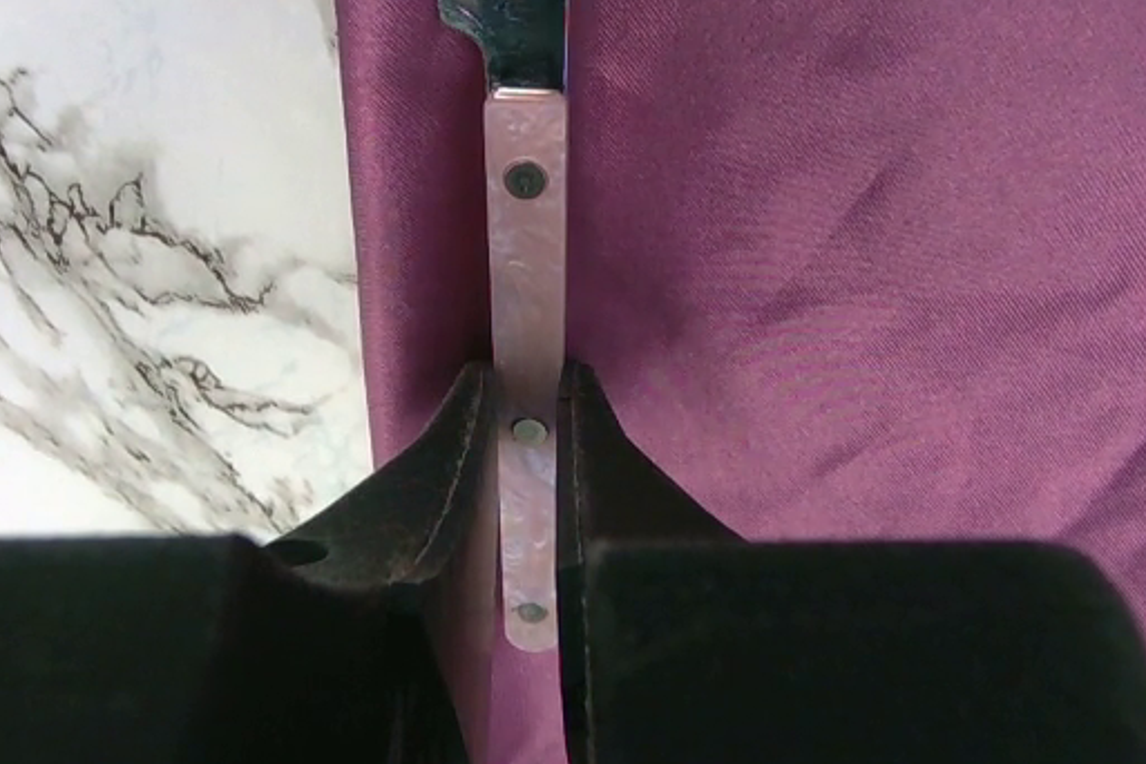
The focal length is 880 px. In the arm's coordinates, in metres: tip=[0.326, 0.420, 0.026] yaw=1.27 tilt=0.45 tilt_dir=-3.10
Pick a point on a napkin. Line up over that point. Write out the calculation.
Napkin: at (856, 173)
Spot straight below the gripper: (539, 366)
Error right in the picture ~ 0.049 m
Error up in the picture ~ 0.039 m
Picture right, in the arm's axes = (cos(yaw), sin(yaw)) = (cos(1.27), sin(1.27)) = (0.296, 0.955)
Picture up, in the arm's axes = (-sin(yaw), cos(yaw)) = (-0.955, 0.296)
Move = error right * picture right + error up * picture up = 0.049 * (0.296, 0.955) + 0.039 * (-0.955, 0.296) = (-0.023, 0.058) m
Target = tip + move = (0.326, 0.420) + (-0.023, 0.058) = (0.303, 0.478) m
Distance to move = sqrt((-0.023)**2 + 0.058**2) = 0.062 m
Already lined up (within 0.02 m)? 0.062 >= 0.02, so no
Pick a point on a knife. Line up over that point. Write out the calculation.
Knife: at (523, 262)
Spot straight below the gripper: (539, 366)
Error right in the picture ~ 0.000 m
Error up in the picture ~ 0.025 m
Picture right, in the arm's axes = (cos(yaw), sin(yaw)) = (cos(1.27), sin(1.27)) = (0.296, 0.955)
Picture up, in the arm's axes = (-sin(yaw), cos(yaw)) = (-0.955, 0.296)
Move = error right * picture right + error up * picture up = 0.000 * (0.296, 0.955) + 0.025 * (-0.955, 0.296) = (-0.024, 0.007) m
Target = tip + move = (0.326, 0.420) + (-0.024, 0.007) = (0.302, 0.427) m
Distance to move = sqrt((-0.024)**2 + 0.007**2) = 0.025 m
Already lined up (within 0.02 m)? 0.025 >= 0.02, so no
